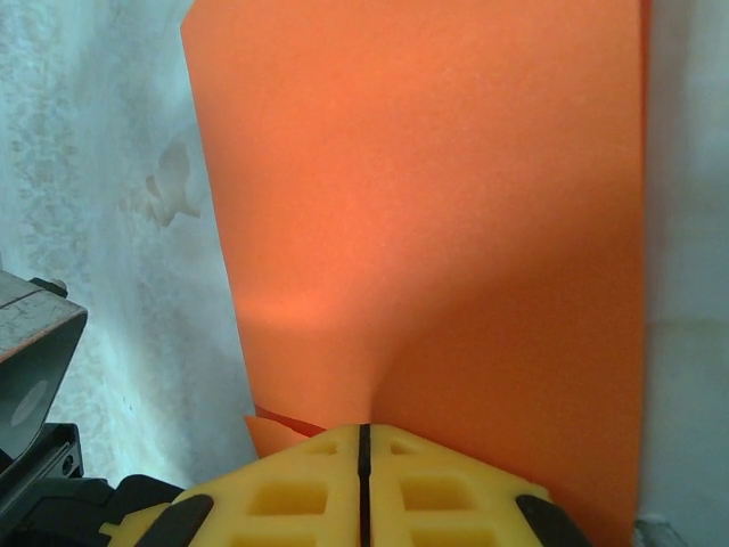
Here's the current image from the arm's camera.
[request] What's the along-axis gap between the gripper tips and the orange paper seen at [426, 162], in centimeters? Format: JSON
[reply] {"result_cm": 0.8}
